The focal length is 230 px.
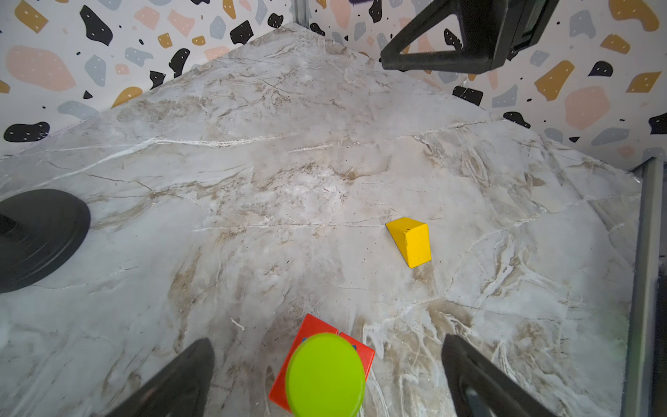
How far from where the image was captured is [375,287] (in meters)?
0.250

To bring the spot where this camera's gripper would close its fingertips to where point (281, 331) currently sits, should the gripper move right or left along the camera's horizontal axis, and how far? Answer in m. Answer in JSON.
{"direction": "left", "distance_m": 0.046}

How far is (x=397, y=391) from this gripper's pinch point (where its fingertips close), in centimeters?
15.6

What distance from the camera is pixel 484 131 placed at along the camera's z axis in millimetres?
382

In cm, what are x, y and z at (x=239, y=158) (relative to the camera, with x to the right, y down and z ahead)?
(-12.9, -8.1, 33.5)

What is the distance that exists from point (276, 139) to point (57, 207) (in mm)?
265

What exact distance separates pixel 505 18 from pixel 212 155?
0.337 m

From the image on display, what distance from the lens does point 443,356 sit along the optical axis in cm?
9.4

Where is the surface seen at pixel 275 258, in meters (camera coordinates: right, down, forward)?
(-0.061, 0.041, 0.263)

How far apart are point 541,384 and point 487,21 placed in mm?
286

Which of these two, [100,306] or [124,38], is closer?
[100,306]

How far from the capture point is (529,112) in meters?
0.429

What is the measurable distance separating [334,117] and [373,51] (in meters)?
0.281

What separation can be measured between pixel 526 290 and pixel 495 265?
3.7 cm

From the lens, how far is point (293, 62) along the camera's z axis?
1.537 ft

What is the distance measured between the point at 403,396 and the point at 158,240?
0.294 meters

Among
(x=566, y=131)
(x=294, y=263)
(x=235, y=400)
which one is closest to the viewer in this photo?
(x=235, y=400)

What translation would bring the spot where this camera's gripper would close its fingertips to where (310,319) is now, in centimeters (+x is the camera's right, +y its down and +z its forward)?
(-1.5, 2.5, 9.7)

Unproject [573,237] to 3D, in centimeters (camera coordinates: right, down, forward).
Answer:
(30.1, 2.1, 28.9)

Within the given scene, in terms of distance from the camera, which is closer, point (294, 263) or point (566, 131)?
point (294, 263)

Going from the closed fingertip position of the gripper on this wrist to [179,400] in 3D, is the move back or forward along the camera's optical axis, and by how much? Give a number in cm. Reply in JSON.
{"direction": "back", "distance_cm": 1.9}

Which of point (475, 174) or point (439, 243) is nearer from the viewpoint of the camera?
point (439, 243)

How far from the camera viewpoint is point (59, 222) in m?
0.260

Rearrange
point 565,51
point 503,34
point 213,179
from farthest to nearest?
point 565,51 > point 213,179 > point 503,34

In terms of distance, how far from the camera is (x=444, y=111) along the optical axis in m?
0.404

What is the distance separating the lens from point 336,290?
0.247 metres

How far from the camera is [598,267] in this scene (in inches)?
10.63
